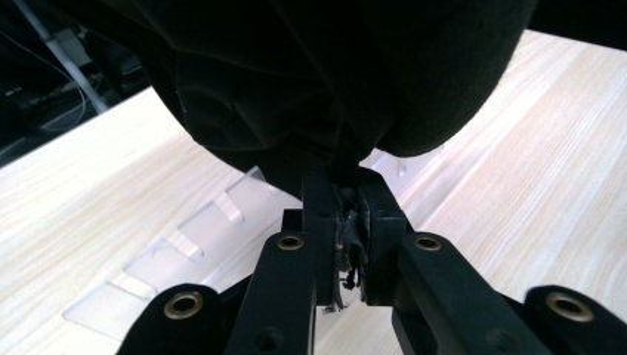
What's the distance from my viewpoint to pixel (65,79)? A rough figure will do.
Depth: 153 centimeters.
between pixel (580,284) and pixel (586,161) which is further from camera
Pixel (586,161) is deeper.
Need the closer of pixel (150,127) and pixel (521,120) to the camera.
Going with pixel (521,120).
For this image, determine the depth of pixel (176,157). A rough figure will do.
Estimated at 36 centimeters.
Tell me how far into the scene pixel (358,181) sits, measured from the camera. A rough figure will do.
I'd estimate 11 centimeters.
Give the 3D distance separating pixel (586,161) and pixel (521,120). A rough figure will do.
About 7 centimeters.
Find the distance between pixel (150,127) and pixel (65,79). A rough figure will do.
Approximately 154 centimeters.
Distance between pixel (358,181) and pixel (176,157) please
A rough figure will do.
About 30 centimeters.
